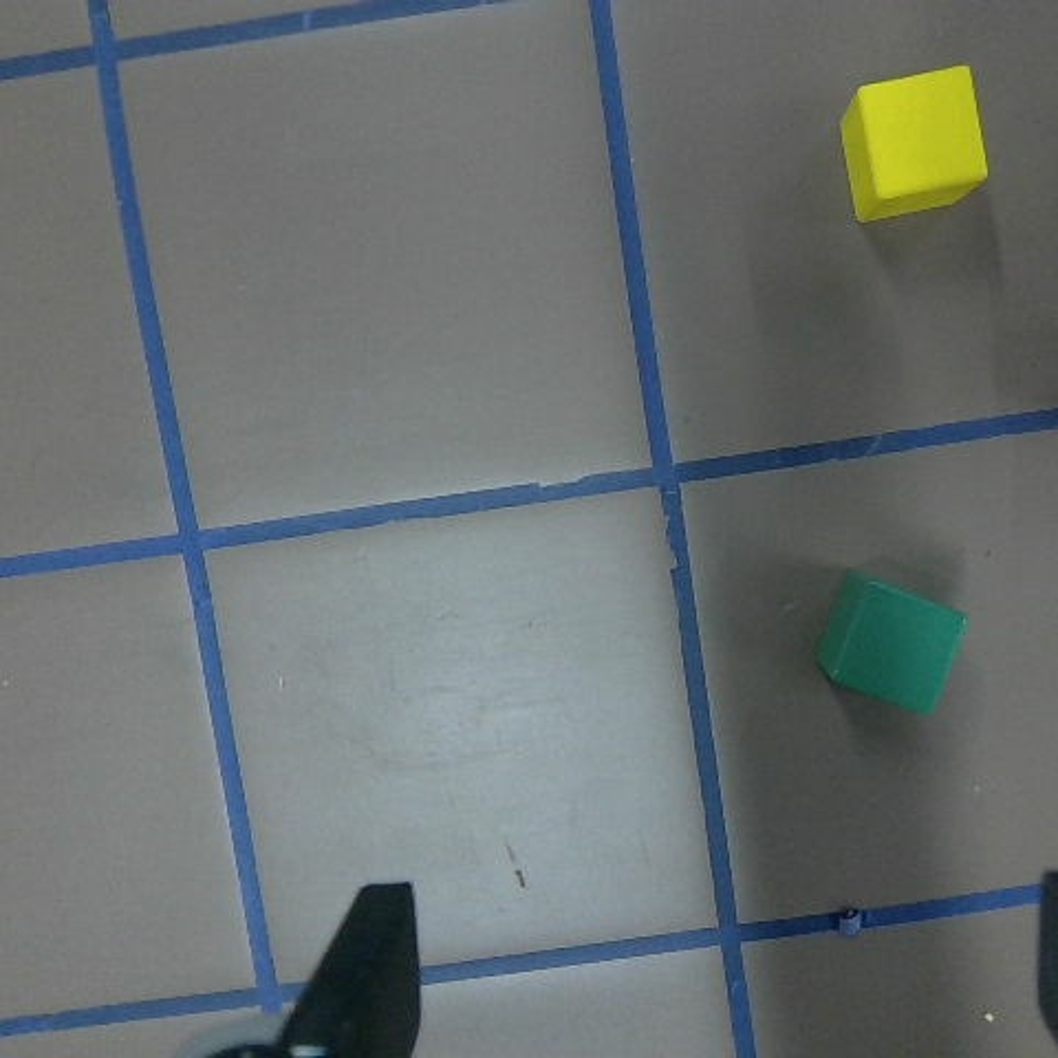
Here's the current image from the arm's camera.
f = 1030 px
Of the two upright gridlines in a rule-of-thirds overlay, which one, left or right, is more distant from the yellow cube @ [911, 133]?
left
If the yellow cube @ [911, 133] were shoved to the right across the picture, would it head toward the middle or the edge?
the edge
